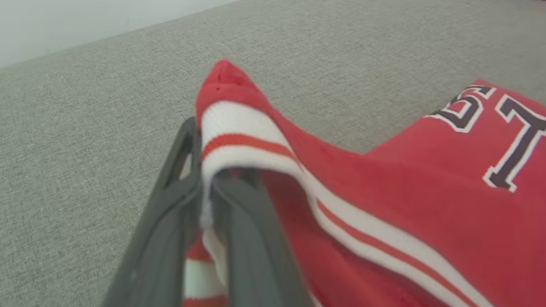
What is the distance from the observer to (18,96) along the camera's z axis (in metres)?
0.26

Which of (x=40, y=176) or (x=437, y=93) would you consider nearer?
(x=40, y=176)

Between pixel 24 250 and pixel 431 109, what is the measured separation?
248mm

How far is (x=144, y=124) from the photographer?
0.24 m

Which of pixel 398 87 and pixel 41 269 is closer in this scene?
pixel 41 269

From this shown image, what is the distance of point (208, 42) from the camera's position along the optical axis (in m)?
0.33

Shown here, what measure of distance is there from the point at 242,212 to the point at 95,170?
0.531ft

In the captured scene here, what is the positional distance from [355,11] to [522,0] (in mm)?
170

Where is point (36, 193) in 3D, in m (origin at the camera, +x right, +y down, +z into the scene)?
(-0.124, 0.022, 0.194)

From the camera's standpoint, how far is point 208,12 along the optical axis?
0.39m

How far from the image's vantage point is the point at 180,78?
0.928 feet

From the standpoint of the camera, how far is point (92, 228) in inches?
7.19

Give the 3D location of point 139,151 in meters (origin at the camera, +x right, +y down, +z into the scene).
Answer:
(-0.077, -0.001, 0.222)

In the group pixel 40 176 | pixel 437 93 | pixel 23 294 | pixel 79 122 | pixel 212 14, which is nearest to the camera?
pixel 23 294

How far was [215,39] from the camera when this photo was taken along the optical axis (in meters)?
0.34

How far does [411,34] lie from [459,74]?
66 mm

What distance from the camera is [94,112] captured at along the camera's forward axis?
247mm

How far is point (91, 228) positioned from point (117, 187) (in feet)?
0.09

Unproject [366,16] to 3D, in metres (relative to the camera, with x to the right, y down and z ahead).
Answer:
(0.086, -0.128, 0.375)

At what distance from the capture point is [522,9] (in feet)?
1.32

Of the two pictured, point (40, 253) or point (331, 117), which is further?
point (331, 117)

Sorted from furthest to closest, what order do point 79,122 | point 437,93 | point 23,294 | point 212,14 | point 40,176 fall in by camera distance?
point 212,14 → point 437,93 → point 79,122 → point 40,176 → point 23,294

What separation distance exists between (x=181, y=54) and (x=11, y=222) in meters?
0.18
